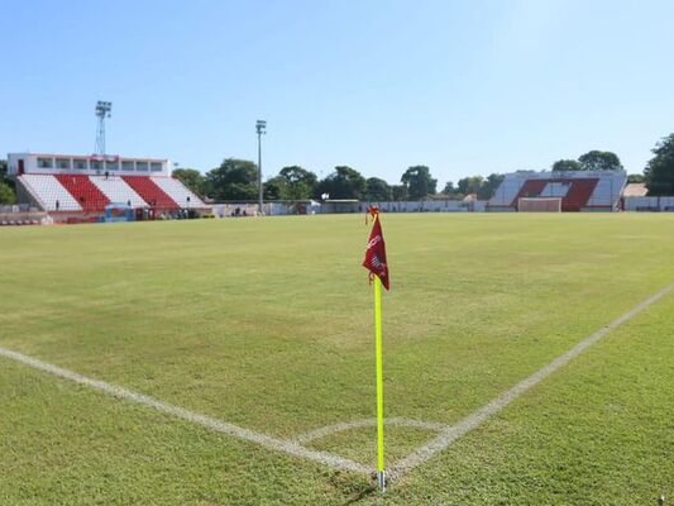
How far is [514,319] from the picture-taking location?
7.83 metres

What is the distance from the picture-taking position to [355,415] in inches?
176

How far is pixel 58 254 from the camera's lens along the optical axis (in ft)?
62.1

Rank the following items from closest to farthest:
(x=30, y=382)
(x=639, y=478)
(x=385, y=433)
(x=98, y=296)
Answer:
(x=639, y=478) < (x=385, y=433) < (x=30, y=382) < (x=98, y=296)

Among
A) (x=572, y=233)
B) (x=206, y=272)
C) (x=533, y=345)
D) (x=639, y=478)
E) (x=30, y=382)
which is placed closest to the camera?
(x=639, y=478)

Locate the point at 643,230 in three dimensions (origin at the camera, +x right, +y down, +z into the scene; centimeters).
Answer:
(1538, -111, 2863)

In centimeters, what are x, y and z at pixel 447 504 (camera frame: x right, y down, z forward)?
(62, 140, 319)

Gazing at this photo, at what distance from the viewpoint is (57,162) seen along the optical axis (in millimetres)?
73219

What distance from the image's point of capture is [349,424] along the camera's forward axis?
431 cm

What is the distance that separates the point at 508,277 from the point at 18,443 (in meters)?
9.76

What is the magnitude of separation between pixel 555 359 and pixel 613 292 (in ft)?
15.8

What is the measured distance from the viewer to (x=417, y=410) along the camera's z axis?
4546 mm

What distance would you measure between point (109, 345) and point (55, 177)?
7029cm

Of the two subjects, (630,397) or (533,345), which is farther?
(533,345)

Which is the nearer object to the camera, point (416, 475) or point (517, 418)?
point (416, 475)

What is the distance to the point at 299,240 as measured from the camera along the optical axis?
81.5 feet

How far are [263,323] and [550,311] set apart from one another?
13.6 ft

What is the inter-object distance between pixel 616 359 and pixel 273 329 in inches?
159

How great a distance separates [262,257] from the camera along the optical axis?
17.3 meters

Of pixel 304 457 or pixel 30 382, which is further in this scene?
pixel 30 382

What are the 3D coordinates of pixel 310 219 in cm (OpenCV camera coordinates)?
(-268, -338, 5780)

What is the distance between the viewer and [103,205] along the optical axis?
67342 mm

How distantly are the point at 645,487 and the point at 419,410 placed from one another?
1.70 m
